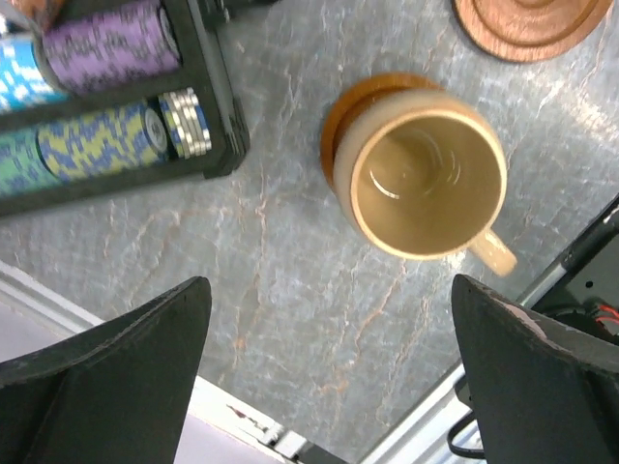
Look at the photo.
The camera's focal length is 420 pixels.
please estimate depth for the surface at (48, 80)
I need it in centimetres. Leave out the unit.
25
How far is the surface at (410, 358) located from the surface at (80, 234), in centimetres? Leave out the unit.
30
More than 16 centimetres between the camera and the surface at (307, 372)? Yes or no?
yes
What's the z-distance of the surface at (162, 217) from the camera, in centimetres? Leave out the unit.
34
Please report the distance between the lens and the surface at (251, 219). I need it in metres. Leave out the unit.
0.34
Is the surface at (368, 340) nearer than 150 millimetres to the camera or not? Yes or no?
no
